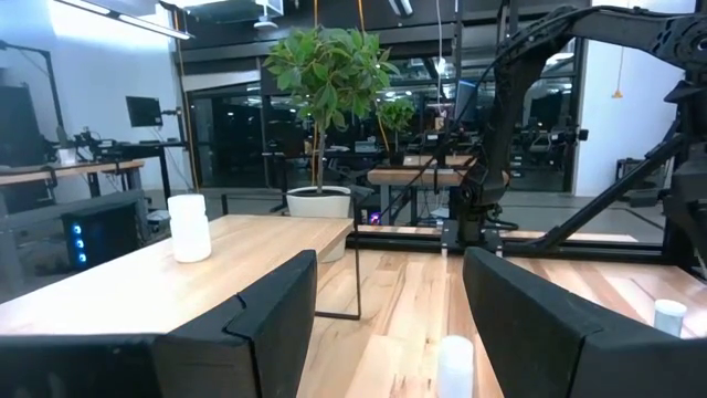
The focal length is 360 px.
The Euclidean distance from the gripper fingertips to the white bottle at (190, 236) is 28 centimetres.
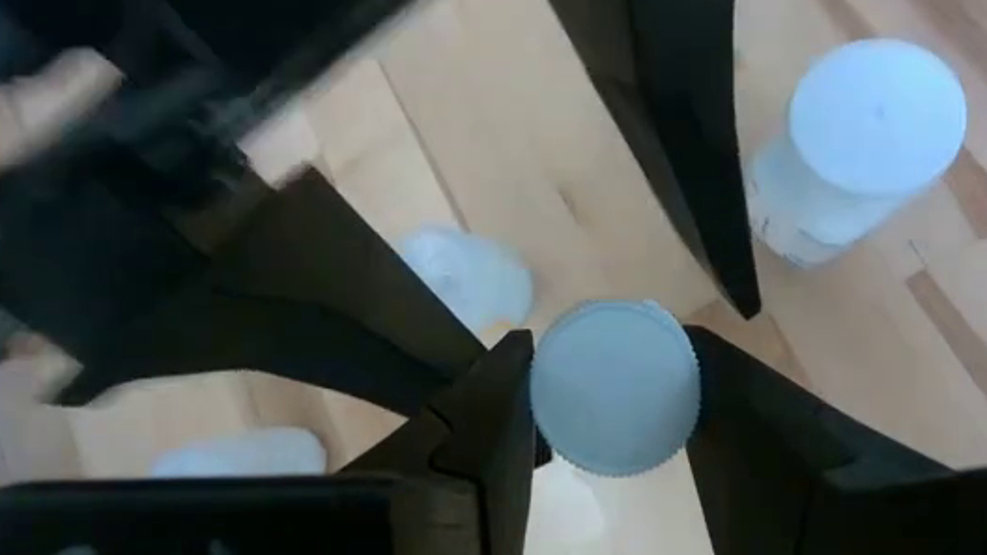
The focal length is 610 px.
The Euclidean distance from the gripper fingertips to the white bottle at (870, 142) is 8 centimetres.
